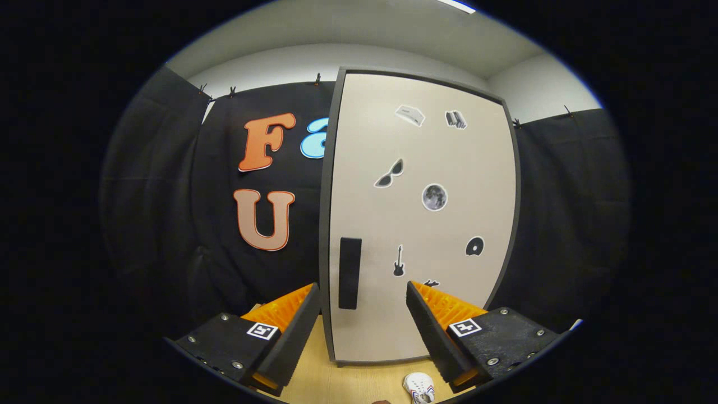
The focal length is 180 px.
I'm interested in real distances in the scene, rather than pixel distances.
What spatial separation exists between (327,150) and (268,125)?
0.67 metres

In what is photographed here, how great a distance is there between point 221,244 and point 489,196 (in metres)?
1.04

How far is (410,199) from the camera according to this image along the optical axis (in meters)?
0.26

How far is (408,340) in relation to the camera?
28.8 cm

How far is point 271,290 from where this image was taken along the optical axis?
72.3 centimetres

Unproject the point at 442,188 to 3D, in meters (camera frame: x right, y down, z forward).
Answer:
(0.117, -0.035, 0.257)

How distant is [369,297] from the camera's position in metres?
0.27

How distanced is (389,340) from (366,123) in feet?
1.54

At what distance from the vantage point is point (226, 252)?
69.8 centimetres

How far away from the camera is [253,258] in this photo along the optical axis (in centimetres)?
70.5

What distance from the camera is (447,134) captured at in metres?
0.25

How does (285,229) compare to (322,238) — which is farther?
(285,229)

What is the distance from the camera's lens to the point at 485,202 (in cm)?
26.0

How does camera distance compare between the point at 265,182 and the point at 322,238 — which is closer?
the point at 322,238

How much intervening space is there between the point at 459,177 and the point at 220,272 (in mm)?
1087

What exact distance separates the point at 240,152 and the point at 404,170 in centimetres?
77.8

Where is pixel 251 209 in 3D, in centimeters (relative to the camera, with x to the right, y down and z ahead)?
(-47.6, -0.1, 67.6)

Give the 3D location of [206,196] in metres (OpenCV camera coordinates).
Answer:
(-0.781, -0.075, 0.661)

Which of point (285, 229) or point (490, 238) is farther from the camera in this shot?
point (285, 229)

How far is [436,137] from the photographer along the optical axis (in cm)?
25.1

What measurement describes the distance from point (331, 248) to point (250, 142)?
742mm
